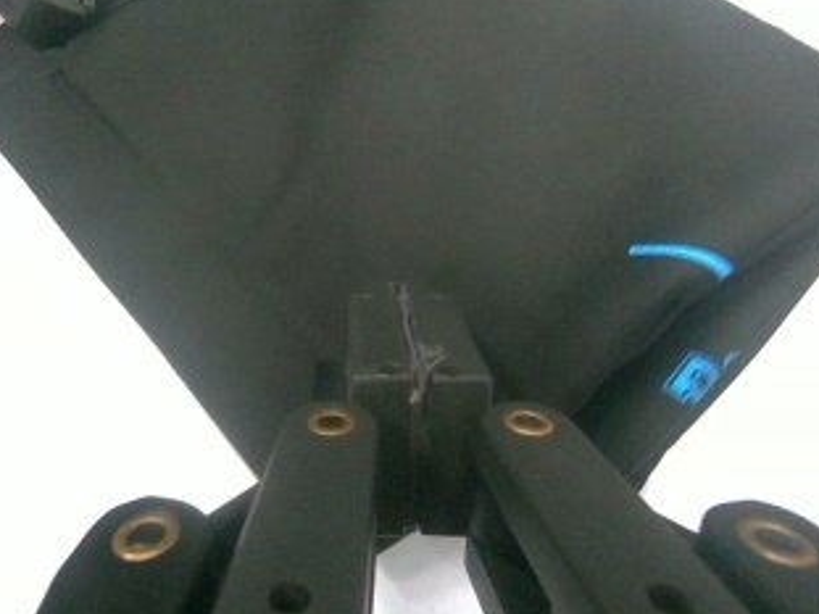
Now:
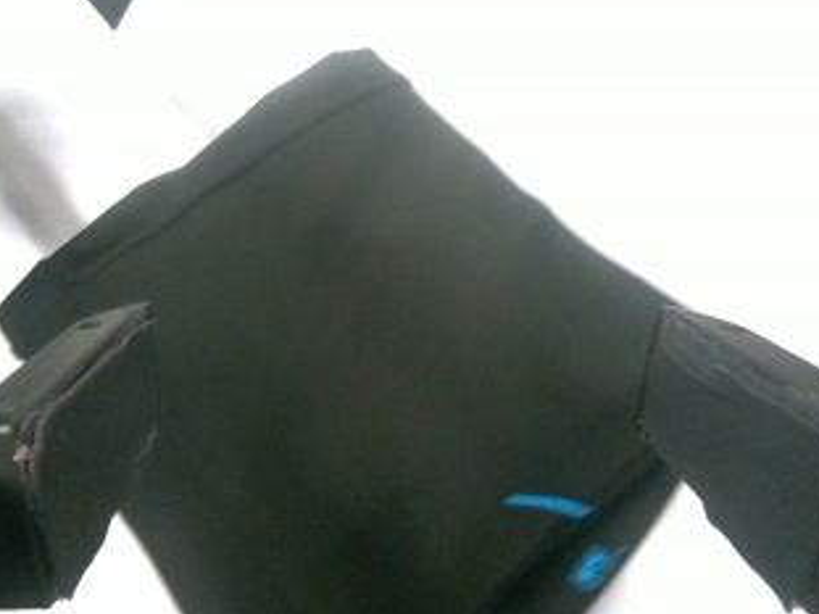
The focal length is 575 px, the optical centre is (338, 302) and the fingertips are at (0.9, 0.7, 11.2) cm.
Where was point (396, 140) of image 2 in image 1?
out of view
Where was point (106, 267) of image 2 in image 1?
[101, 23]
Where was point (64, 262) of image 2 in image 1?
[43, 21]
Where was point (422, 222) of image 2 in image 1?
out of view
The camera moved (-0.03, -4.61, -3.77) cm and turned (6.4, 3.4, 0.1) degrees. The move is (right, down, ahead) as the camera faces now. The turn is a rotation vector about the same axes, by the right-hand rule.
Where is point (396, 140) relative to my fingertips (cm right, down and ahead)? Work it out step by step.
In image 1: out of view, so can't triangulate
Depth by eye ≈ 24.1 cm
Right of the camera = (x − centre x) × depth ÷ focal length = (396 − 338) × 24.1 ÷ 575 = 2.4 cm
Down from the camera = (y − centre y) × depth ÷ focal length = (140 − 302) × 24.1 ÷ 575 = -6.8 cm
Offset = (right, down, depth) − fingertips = (2.4, -6.8, 24.1) − (0.9, 0.7, 11.2) = (1.5, -7.5, 12.9) cm
If I closed now, would that point be between the fingertips? no
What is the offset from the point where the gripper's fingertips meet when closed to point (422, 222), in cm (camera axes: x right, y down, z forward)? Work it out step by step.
In image 1: out of view, so can't triangulate
Depth by eye ≈ 22.3 cm
Right of the camera = (x − centre x) × depth ÷ focal length = (422 − 338) × 22.3 ÷ 575 = 3.3 cm
Down from the camera = (y − centre y) × depth ÷ focal length = (222 − 302) × 22.3 ÷ 575 = -3.1 cm
Offset = (right, down, depth) − fingertips = (3.3, -3.1, 22.3) − (0.9, 0.7, 11.2) = (2.4, -3.8, 11.1) cm
If I closed now, would that point be between the fingertips? no
